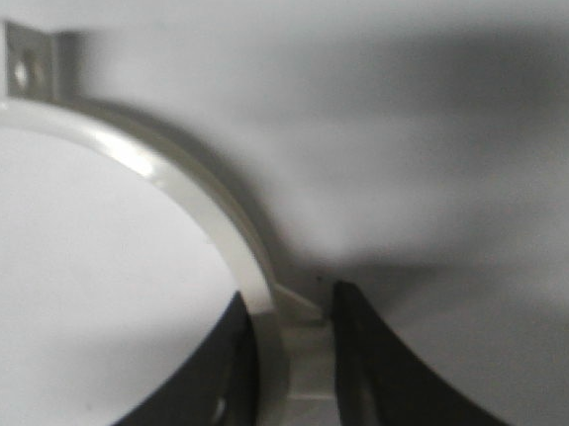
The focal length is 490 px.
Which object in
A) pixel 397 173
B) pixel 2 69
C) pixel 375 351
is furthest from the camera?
pixel 397 173

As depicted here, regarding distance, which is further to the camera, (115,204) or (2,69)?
(115,204)

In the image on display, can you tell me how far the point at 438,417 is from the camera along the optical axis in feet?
0.214

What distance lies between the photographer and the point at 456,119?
0.402ft

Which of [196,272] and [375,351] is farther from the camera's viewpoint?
[196,272]

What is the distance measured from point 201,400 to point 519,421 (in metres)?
0.105

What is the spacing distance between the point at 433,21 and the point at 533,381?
0.099 metres

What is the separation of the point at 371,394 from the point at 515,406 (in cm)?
8.5

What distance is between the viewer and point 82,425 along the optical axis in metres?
0.138

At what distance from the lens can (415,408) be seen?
0.068 m

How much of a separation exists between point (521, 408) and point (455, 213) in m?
0.058

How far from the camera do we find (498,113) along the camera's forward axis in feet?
0.401

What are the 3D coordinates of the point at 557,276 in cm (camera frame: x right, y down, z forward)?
(7.2, 1.7, 13.0)

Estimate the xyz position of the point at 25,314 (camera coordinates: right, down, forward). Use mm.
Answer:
(-68, 27, 132)

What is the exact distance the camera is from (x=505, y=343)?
5.23 inches

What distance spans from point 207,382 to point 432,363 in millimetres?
79

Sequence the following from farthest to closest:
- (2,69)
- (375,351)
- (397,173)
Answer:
(397,173), (2,69), (375,351)

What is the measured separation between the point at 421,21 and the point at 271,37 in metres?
0.037

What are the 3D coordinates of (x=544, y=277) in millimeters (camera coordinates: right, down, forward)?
(69, 17, 130)

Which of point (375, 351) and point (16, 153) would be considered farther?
point (16, 153)

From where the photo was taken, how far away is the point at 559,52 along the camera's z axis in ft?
0.393

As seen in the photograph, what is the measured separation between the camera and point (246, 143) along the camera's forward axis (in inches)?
4.86

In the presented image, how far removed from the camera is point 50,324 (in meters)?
0.133
